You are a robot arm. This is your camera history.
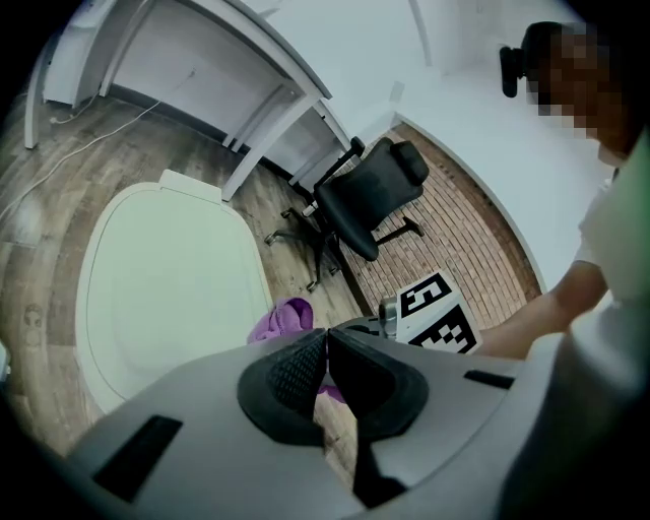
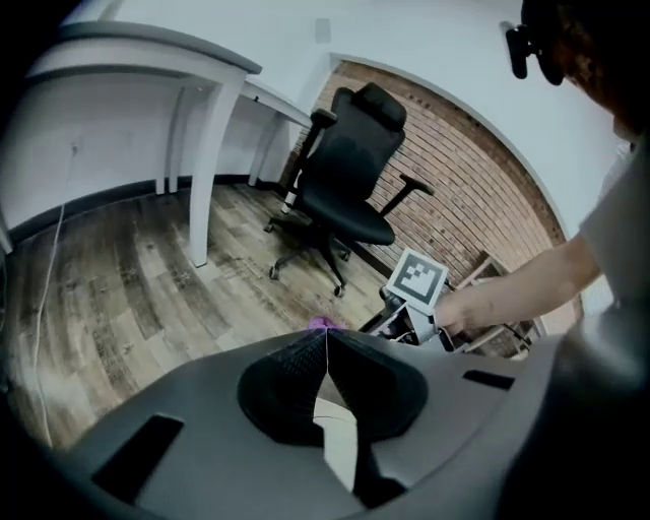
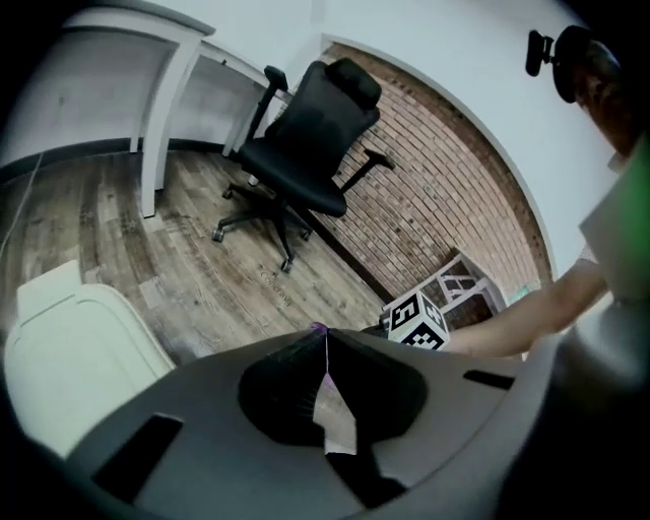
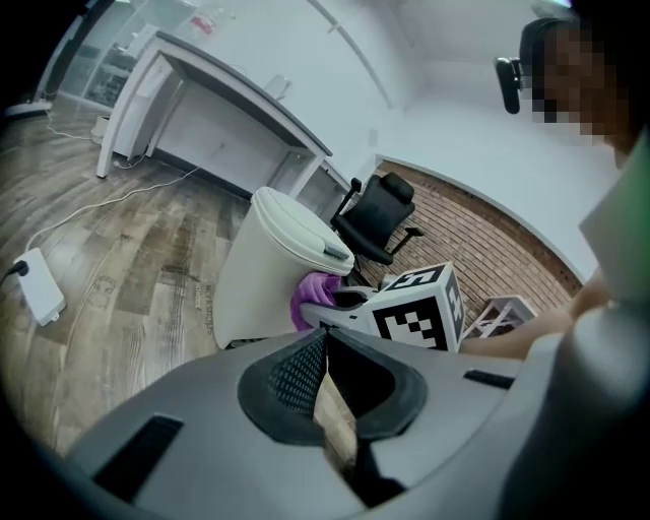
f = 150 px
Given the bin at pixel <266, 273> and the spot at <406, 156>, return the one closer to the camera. the bin at pixel <266, 273>
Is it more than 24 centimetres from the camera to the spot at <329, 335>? no
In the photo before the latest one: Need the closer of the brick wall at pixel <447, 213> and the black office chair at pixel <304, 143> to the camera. the black office chair
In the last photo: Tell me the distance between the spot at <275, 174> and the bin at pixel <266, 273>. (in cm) 154.9 centimetres
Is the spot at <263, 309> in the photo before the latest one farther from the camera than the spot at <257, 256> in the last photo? yes
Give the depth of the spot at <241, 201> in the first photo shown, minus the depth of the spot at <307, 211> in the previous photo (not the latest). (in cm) -41.5 centimetres
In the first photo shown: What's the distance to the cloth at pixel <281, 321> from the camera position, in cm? 16.9 centimetres
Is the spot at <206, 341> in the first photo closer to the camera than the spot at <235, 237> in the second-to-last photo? yes
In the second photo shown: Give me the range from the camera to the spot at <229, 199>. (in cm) 102.9 centimetres
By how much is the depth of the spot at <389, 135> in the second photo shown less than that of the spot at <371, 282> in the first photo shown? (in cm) 53.9 centimetres
